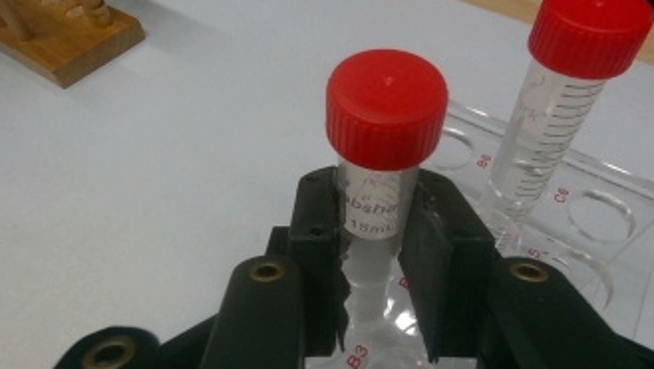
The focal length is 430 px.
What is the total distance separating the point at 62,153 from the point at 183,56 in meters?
0.101

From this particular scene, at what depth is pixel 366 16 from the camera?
315 mm

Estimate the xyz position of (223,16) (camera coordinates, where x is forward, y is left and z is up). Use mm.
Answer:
(319, 77, 125)

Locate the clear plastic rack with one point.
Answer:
[603,213]

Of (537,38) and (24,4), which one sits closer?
(537,38)

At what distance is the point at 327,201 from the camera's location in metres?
0.085

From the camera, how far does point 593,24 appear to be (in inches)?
3.20

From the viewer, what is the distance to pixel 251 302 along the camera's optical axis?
0.206 ft

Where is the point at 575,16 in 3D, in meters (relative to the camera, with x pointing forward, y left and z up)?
(0.083, -0.048, 0.033)

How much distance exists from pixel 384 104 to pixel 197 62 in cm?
25.3

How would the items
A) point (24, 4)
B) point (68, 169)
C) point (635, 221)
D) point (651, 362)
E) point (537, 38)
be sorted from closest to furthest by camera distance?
point (651, 362)
point (537, 38)
point (635, 221)
point (68, 169)
point (24, 4)

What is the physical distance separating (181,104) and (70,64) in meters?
0.077

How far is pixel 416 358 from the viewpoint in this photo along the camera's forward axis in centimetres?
14.9

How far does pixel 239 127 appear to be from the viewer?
24.7 centimetres

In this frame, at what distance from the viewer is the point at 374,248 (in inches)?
3.69

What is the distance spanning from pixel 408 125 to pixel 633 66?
0.291m

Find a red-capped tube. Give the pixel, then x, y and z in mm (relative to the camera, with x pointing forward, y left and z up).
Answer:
(386, 110), at (61, -8, 11)

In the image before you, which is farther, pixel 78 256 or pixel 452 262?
pixel 78 256

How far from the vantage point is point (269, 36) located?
0.303 m
